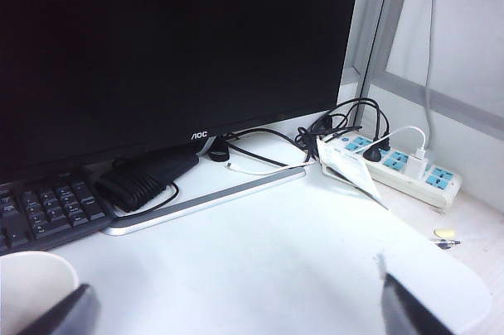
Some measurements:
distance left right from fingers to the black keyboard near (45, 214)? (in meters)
left 0.264 m
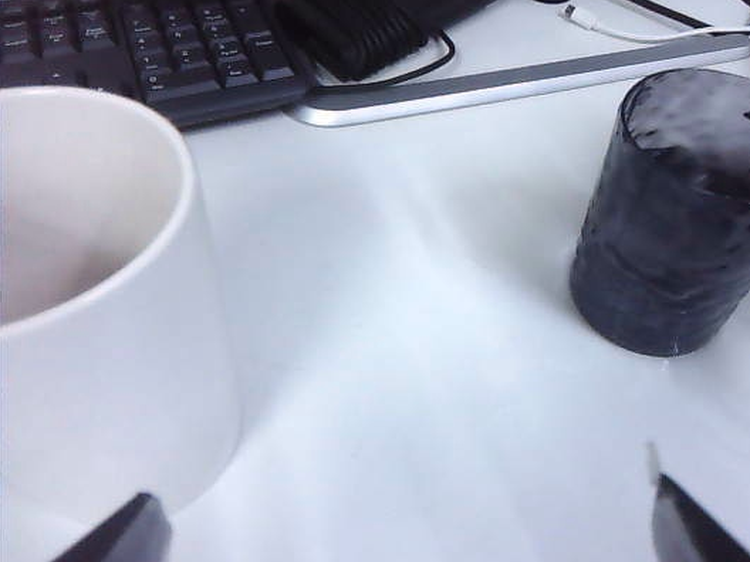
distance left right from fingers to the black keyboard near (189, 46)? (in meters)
left 0.143 m
